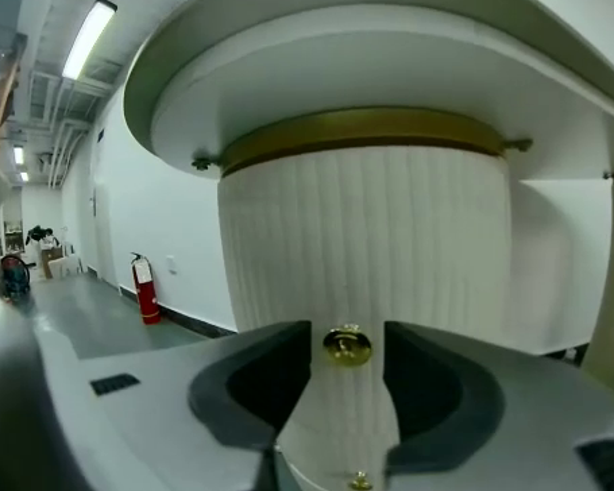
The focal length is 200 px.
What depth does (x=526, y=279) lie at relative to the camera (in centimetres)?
40.0

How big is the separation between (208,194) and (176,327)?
0.886 m

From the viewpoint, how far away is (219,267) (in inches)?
37.87

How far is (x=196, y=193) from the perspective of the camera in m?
0.957

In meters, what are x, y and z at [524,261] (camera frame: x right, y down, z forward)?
(0.626, 0.071, 0.397)

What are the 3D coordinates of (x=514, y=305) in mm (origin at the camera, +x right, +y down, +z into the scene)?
(623, 215, 428)

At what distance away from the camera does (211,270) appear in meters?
0.994

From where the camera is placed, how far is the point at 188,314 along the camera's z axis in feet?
3.876

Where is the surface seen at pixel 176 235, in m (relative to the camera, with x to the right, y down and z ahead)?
(-0.738, -0.040, 1.092)

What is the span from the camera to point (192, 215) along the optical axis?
99.4 centimetres

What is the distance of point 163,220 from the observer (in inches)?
44.58

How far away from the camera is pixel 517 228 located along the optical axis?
0.395 m

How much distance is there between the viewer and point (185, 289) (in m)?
1.141
